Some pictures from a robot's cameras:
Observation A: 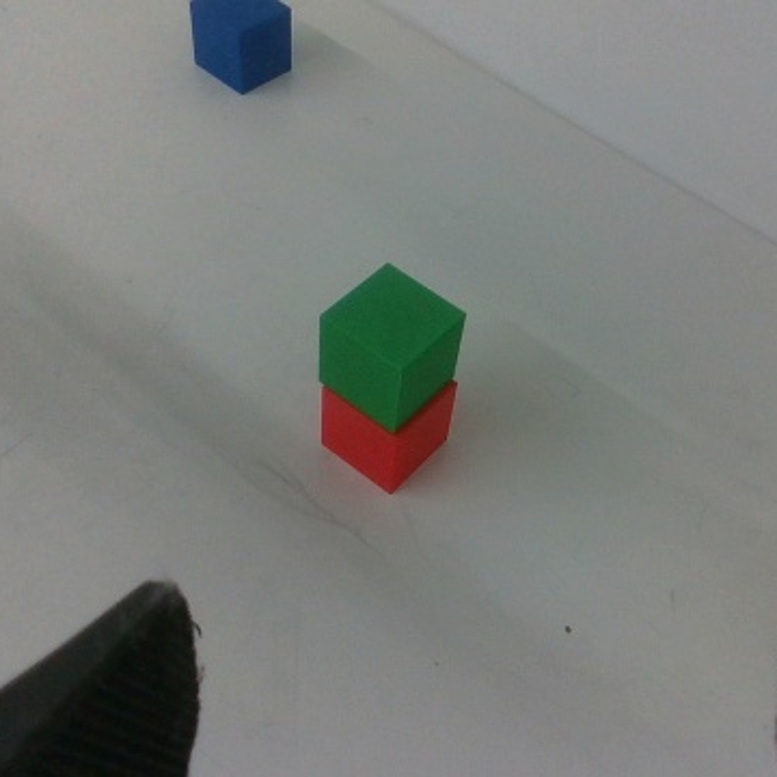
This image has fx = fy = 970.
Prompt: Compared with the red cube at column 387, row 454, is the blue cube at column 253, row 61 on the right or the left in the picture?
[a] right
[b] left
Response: [b] left

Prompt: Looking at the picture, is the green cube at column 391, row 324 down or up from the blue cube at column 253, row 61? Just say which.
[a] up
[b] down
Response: [b] down

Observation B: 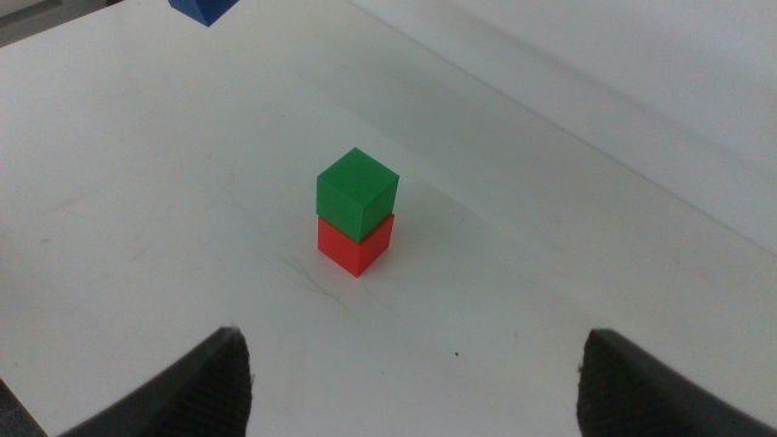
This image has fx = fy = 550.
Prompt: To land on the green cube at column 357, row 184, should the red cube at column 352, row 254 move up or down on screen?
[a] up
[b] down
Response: [a] up

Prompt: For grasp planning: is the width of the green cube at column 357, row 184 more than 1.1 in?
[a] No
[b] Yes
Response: [b] Yes

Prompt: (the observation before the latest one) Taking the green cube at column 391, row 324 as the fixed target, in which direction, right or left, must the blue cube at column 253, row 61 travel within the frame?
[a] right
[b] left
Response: [a] right

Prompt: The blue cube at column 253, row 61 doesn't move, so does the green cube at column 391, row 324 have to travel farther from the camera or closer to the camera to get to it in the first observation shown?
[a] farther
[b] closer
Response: [a] farther

